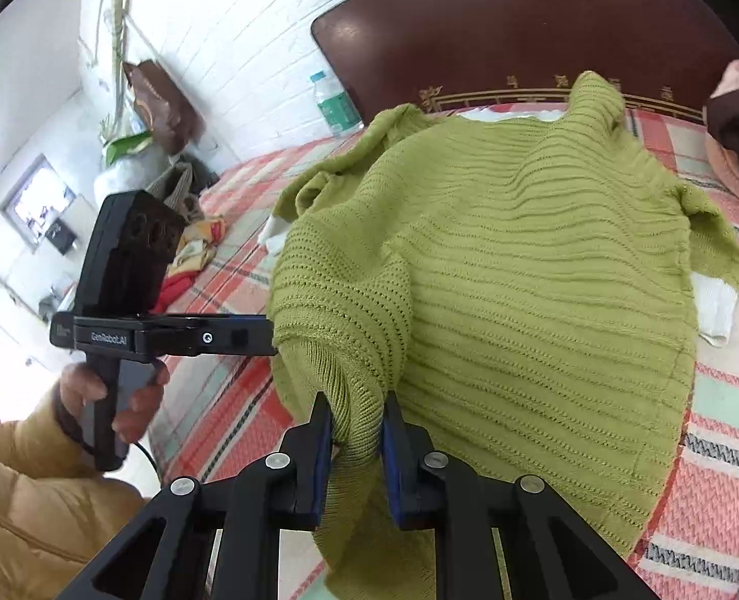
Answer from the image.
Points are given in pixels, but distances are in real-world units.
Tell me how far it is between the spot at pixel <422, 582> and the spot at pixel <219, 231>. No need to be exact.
approximately 506 mm
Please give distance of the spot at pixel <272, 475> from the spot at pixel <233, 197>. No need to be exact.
approximately 686 mm
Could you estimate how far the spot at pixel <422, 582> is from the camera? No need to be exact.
approximately 85 mm
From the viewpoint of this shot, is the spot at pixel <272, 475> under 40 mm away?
no
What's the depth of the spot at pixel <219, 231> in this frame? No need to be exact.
approximately 456 mm
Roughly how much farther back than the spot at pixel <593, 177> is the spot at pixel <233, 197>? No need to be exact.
approximately 477 mm
